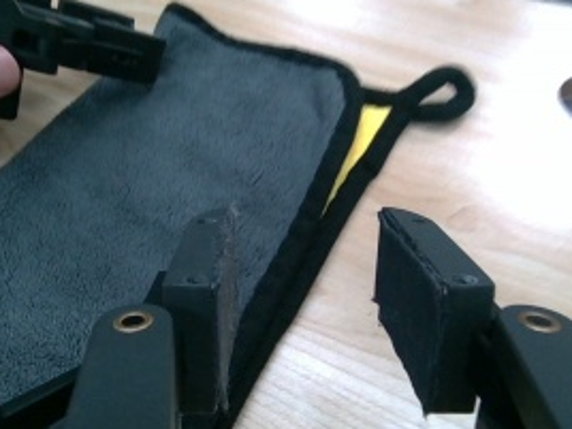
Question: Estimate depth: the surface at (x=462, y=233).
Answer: 19.7 centimeters

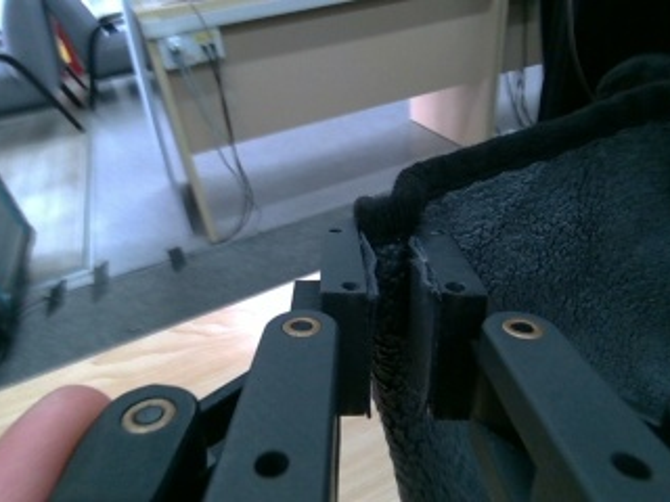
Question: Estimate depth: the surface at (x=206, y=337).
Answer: 32.3 centimeters

